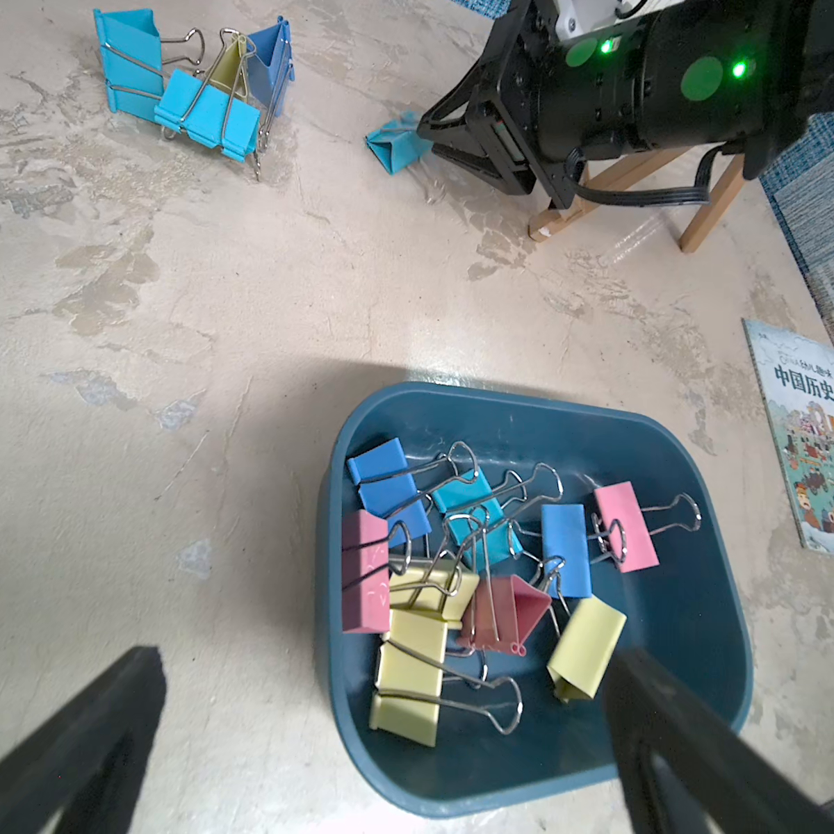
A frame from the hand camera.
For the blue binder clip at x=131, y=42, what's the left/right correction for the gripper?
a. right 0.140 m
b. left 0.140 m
b. left 0.140 m
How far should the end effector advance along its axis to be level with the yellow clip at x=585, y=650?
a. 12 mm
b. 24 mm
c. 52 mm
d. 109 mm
d. 109 mm
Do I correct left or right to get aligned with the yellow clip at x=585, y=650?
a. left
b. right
b. right
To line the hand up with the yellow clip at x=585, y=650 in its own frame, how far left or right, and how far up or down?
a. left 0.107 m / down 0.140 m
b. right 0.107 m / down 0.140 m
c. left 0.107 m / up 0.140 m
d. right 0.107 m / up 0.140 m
b. right 0.107 m / down 0.140 m
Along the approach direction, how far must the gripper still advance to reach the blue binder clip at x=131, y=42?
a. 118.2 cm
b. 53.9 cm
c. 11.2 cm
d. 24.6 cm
d. 24.6 cm
